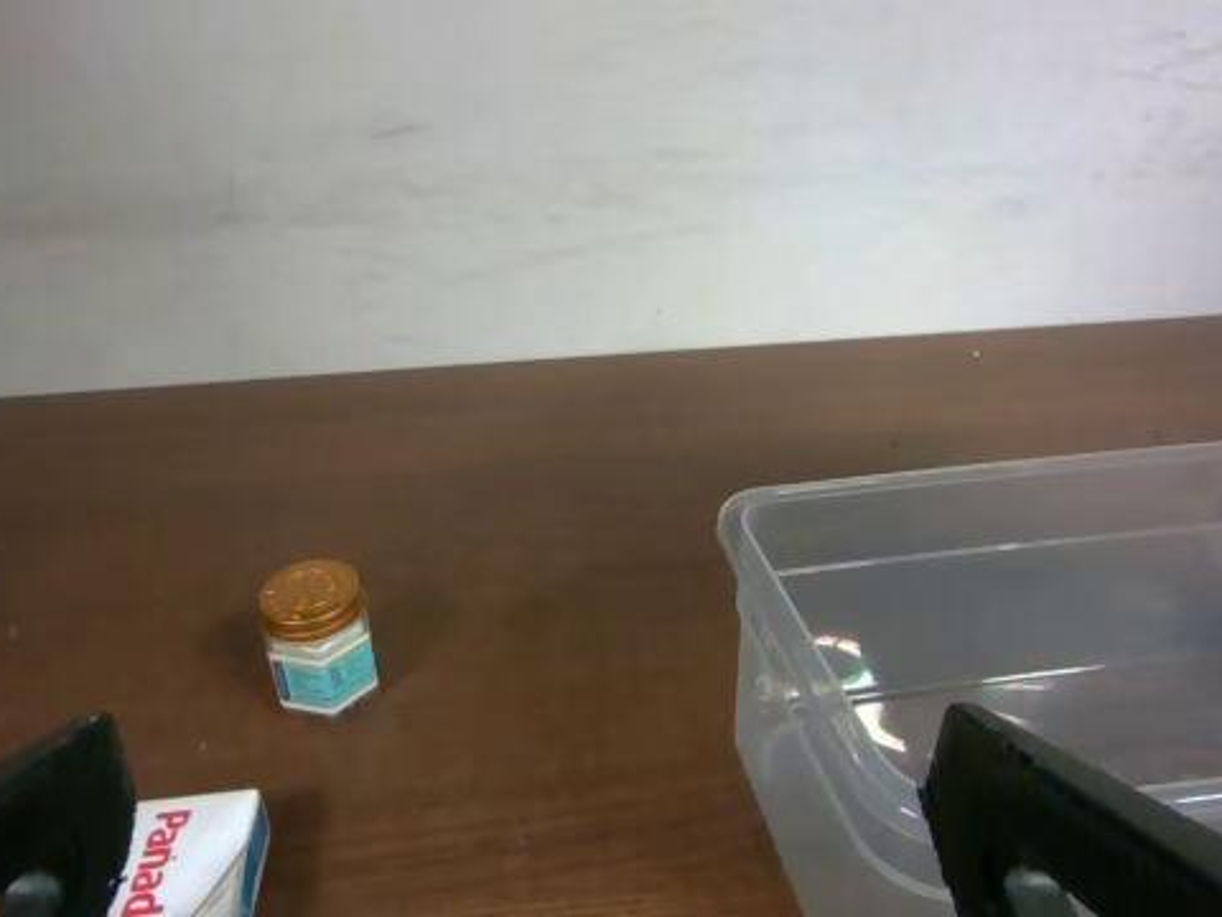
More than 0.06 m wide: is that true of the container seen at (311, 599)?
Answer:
nope
